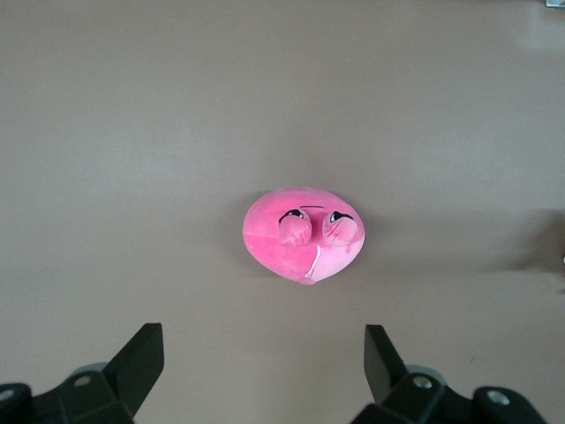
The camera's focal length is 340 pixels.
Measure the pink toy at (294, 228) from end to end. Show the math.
Real size ≈ 17.2 cm
Opposite edges: (251, 207), (353, 258)
Apparent size = sqrt((353 - 251)^2 + (258 - 207)^2) = 114 px
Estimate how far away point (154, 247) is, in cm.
62.2
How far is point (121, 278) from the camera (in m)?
0.625
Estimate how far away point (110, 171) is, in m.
0.608
